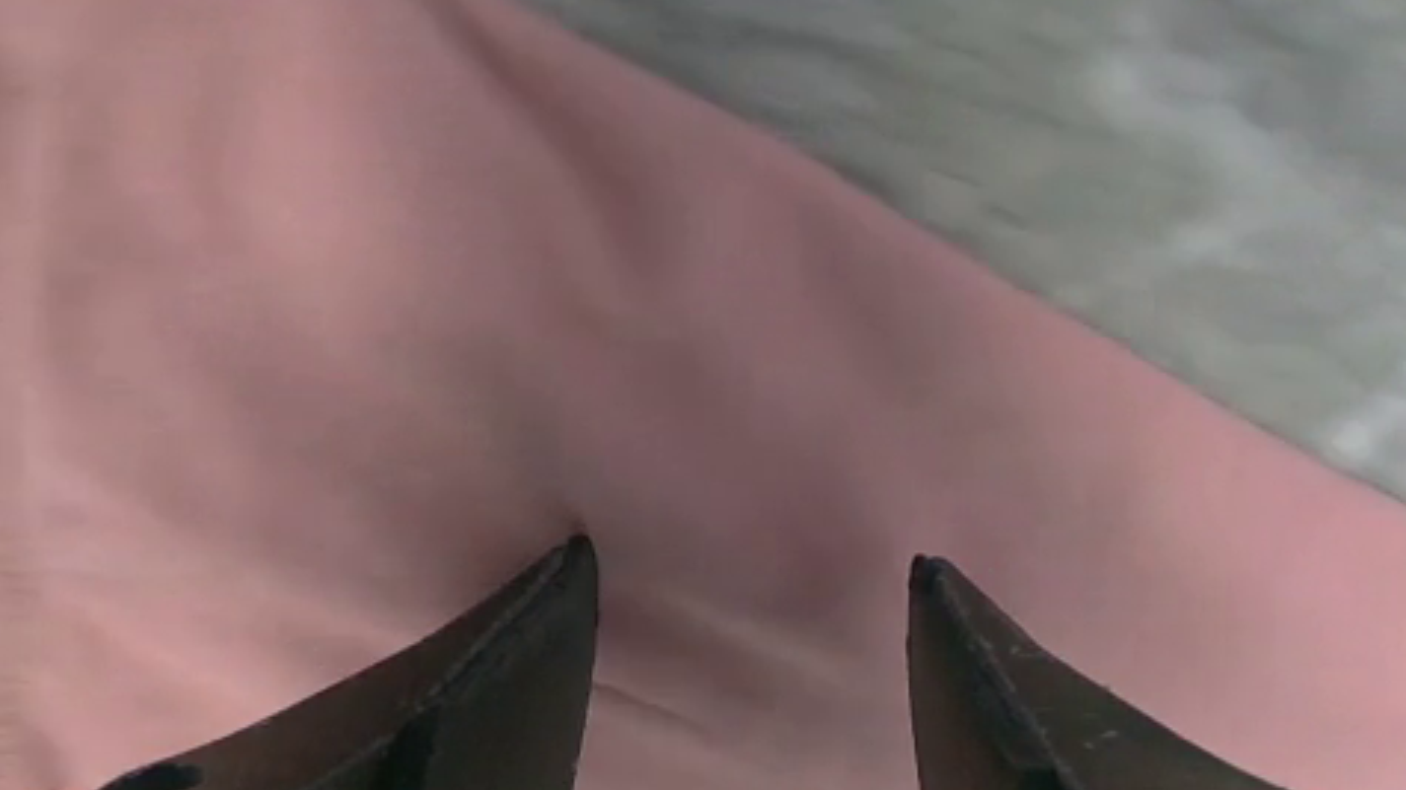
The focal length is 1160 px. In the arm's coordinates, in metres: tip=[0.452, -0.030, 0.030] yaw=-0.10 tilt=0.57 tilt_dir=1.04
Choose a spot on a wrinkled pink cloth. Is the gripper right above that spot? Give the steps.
Wrinkled pink cloth: at (297, 285)
Where the gripper would land: (735, 546)
Offset right in the picture ≈ -0.051 m
Offset up in the picture ≈ 0.038 m
Picture right, in the arm's axes = (cos(yaw), sin(yaw)) = (cos(-0.10), sin(-0.10)) = (0.995, -0.100)
Picture up, in the arm's axes = (-sin(yaw), cos(yaw)) = (0.100, 0.995)
Move = offset right × picture right + offset up × picture up = -0.051 × (0.995, -0.100) + 0.038 × (0.100, 0.995) = (-0.047, 0.043) m
Goal = tip + move = (0.452, -0.030) + (-0.047, 0.043) = (0.405, 0.013) m
Length of the move = √((-0.047)² + 0.043²) = 0.064 m
Lined up (within 0.02 m)? 0.064 ≥ 0.02, so no
